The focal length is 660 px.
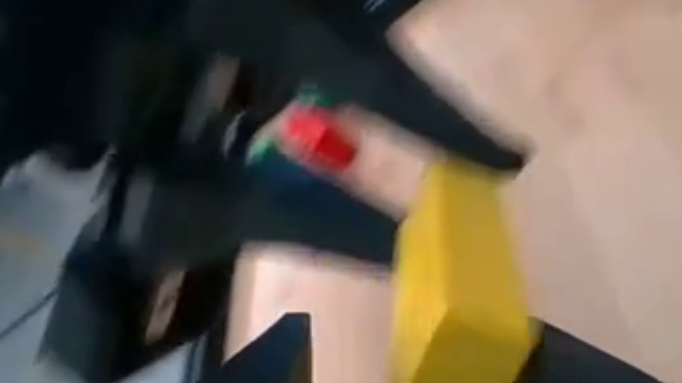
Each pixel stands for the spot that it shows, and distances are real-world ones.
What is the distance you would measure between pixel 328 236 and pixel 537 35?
0.942ft

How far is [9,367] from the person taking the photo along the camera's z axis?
3.43 metres

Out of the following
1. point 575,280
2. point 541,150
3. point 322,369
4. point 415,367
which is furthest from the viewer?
point 322,369

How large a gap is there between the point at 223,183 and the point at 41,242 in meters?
4.30

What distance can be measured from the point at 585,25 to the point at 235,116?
0.856 feet

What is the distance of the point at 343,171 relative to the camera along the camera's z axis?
46.7 cm

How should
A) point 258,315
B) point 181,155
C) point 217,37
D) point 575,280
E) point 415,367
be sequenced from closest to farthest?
1. point 415,367
2. point 217,37
3. point 181,155
4. point 575,280
5. point 258,315

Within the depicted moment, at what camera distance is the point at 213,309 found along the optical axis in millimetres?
229

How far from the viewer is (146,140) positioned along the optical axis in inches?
6.56

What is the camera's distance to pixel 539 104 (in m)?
0.36

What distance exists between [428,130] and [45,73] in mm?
88

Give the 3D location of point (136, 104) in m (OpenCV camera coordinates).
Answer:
(-0.050, -0.021, 0.162)

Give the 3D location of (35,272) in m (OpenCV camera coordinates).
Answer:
(-1.851, 0.493, 3.974)

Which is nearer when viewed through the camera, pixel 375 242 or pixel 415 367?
pixel 415 367

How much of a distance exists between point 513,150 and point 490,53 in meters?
0.30

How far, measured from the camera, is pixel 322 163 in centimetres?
47.0

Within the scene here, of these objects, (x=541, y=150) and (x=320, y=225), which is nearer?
(x=320, y=225)

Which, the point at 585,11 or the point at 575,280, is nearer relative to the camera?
the point at 575,280

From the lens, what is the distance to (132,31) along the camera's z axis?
0.515 feet

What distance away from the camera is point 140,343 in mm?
191

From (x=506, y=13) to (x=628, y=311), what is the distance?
242 mm

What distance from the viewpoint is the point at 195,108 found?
6.71 inches

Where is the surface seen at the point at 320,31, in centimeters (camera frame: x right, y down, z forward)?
(-0.4, -3.4, 14.2)
